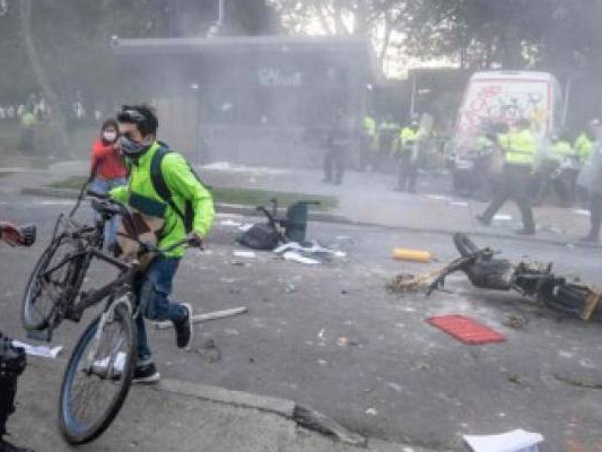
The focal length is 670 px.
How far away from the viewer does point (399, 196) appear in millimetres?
14572

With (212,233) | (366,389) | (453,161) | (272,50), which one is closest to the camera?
(366,389)

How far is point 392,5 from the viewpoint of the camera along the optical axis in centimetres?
3170

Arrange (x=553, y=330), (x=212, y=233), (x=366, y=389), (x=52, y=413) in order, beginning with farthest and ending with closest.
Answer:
1. (x=212, y=233)
2. (x=553, y=330)
3. (x=366, y=389)
4. (x=52, y=413)

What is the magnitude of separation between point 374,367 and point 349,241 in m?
4.87

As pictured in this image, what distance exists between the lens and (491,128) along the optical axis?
44.0 ft

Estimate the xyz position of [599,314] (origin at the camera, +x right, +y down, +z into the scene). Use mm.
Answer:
(2609, 786, 6039)

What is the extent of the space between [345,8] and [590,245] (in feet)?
86.9

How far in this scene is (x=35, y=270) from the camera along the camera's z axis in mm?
4987

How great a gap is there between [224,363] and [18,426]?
155cm

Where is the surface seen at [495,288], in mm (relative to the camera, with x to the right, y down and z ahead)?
(1862, 610, 6568)

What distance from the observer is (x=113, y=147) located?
6667 mm

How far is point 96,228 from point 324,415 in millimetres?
2117

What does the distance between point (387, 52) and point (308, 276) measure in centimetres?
3717

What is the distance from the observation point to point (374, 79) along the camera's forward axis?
2134cm

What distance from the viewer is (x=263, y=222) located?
973cm

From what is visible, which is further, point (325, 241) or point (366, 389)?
point (325, 241)

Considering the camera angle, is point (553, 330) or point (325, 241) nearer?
point (553, 330)

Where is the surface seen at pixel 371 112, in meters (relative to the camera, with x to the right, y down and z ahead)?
(2.64, -4.32, 26.00)

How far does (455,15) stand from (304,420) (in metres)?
24.0

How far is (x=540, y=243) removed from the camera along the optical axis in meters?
10.3

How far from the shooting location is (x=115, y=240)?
4566 mm

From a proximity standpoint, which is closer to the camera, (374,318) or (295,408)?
(295,408)
